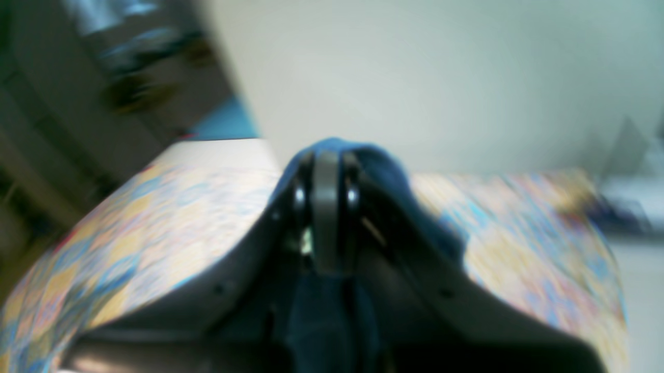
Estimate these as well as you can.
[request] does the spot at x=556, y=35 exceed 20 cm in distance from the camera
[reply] Yep.
